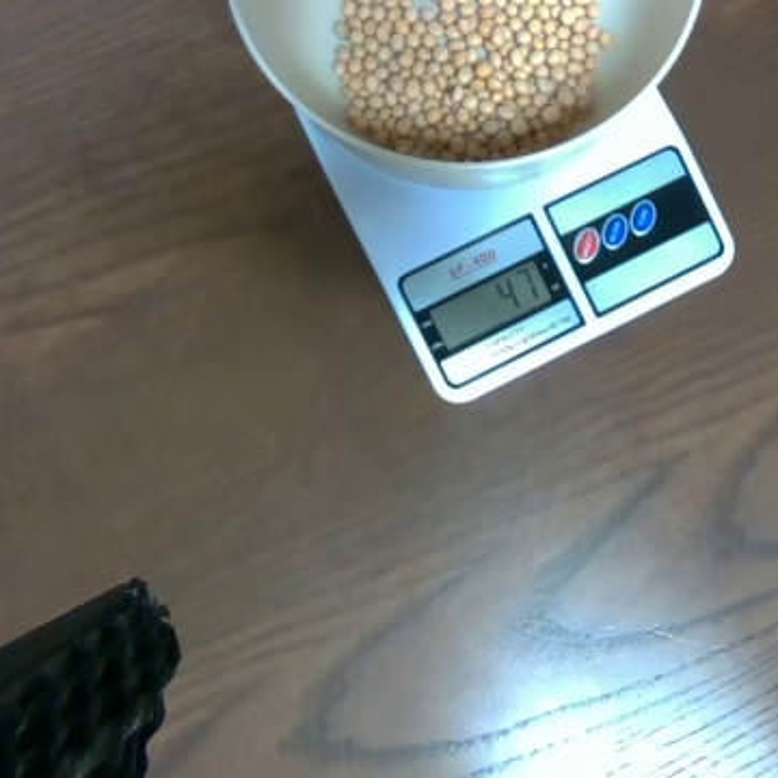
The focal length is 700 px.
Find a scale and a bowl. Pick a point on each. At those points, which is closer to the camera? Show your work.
Scale: pixel (521, 266), depth ≈ 31.3 cm
Bowl: pixel (301, 61), depth ≈ 27.6 cm
Comparison: 27.6 < 31.3
Answer: bowl
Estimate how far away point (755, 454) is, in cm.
32.6
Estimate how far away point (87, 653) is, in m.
0.083
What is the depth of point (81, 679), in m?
0.081
